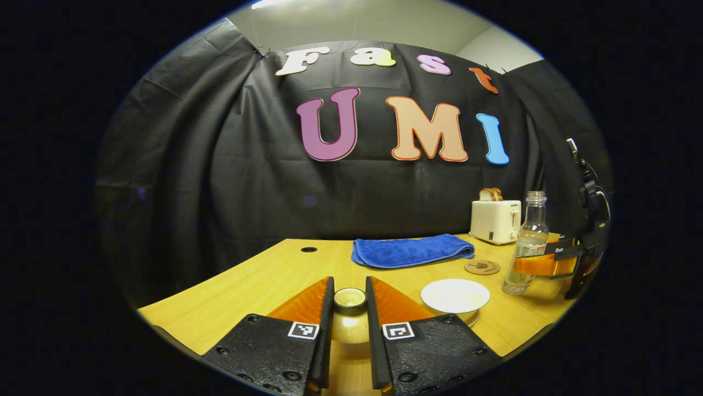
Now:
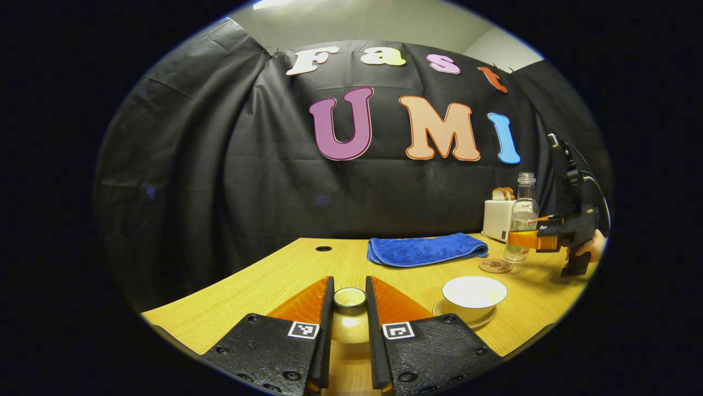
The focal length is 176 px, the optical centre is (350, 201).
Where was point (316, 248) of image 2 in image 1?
[302, 249]
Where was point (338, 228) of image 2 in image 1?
[324, 229]
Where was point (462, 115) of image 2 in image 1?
[450, 116]
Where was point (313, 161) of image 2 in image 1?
[299, 162]
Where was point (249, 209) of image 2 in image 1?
[235, 210]
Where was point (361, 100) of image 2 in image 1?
[347, 100]
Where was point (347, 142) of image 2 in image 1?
[333, 142]
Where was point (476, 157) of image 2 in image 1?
[464, 158]
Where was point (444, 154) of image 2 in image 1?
[430, 154]
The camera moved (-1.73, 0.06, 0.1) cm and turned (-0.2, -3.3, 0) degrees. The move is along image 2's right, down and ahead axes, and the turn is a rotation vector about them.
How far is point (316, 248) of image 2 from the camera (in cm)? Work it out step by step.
Match in image 1: (302, 249)
Lens distortion: too large to triangulate
Depth by eye ~ 56.9 cm
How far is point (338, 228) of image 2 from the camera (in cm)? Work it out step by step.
Match in image 1: (324, 229)
Lens distortion: small
Without the rotation = (324, 229) rotated by (0.2, 3.3, 0) degrees = (334, 228)
Disparity in x = 334 - 338 = -4 px, too small to triangulate
Depth by eye ~ 70.9 cm
